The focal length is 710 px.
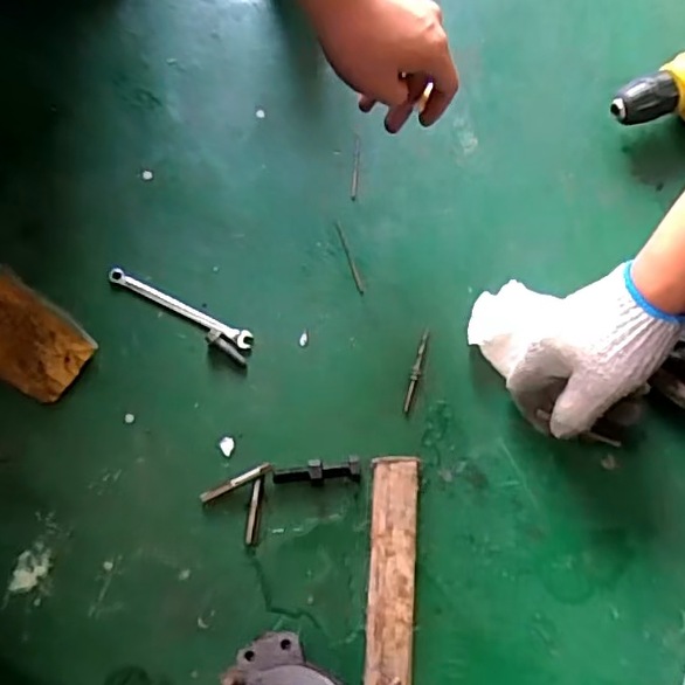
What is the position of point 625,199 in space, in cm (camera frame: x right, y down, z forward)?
(25.0, -12.6, 62.9)

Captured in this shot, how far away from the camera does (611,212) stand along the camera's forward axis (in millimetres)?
621

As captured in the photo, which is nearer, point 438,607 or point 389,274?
point 438,607

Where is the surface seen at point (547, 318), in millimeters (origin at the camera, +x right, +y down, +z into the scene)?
(160, -19, 556)

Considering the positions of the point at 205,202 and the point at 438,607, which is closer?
the point at 438,607

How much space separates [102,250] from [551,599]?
452mm

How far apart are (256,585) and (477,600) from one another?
0.167 meters

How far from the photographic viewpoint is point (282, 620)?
0.527m

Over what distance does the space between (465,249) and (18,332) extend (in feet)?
1.232

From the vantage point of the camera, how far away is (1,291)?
585 mm

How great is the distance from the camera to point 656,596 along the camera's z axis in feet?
1.783

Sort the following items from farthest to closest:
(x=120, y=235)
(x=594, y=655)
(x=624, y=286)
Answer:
(x=120, y=235), (x=594, y=655), (x=624, y=286)

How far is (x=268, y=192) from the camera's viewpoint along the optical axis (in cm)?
62.1

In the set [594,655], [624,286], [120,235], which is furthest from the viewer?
[120,235]

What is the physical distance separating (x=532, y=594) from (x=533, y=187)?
340mm

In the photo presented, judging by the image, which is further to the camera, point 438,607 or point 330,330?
point 330,330

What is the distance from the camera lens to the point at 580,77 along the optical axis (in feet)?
2.195

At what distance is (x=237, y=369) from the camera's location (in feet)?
1.884

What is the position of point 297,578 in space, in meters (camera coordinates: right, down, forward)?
(-0.034, 0.177, 0.537)

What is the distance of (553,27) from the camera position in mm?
681

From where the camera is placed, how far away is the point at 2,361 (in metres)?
0.566

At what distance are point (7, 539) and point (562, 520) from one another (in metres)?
0.425

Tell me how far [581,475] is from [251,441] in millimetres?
262
